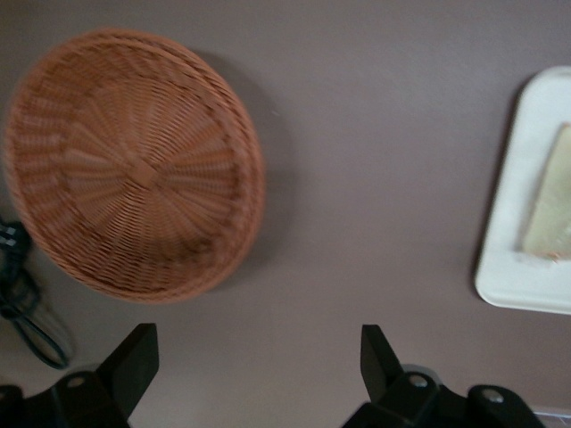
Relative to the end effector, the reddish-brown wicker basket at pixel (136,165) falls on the left.
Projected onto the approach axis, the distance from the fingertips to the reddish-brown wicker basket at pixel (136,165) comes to 26.1 cm.
